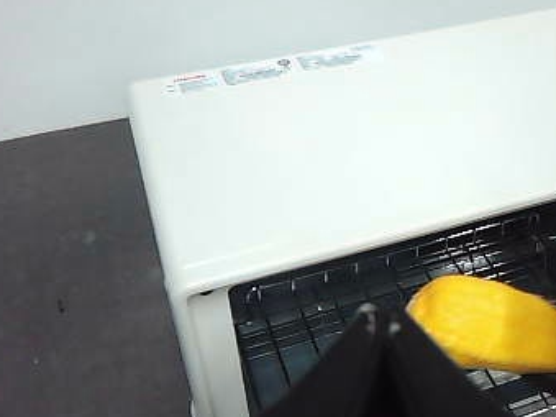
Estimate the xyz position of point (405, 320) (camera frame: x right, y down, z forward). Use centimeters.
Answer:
(2.1, 1.8, 12.1)

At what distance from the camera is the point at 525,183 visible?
385 mm

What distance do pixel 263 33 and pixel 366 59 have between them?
0.359 meters

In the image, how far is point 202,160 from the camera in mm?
431

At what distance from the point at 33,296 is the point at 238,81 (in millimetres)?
288

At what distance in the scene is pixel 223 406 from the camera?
0.416m

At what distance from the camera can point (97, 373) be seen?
1.938ft

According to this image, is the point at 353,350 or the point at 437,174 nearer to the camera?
the point at 353,350

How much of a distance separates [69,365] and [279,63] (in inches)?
11.10

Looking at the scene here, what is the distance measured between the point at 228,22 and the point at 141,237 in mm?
269

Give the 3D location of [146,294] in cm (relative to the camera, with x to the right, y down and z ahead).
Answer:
(-10.8, 7.2, 65.1)

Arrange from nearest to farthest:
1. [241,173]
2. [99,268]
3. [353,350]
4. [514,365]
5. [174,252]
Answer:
[353,350] → [514,365] → [174,252] → [241,173] → [99,268]

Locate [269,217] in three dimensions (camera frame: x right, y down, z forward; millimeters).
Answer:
(-4, 5, 387)

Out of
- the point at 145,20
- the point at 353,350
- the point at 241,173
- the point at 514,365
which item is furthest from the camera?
the point at 145,20

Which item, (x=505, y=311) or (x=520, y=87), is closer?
(x=505, y=311)

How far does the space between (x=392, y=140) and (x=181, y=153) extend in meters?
0.122

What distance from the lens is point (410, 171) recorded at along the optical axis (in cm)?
40.4

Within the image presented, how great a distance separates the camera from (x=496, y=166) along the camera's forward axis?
1.310 ft

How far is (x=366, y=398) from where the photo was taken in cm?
9.9

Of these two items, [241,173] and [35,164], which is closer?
[241,173]

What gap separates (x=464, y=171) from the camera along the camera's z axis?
1.307 feet

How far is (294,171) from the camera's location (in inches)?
16.32

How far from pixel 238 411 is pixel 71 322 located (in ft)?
0.836
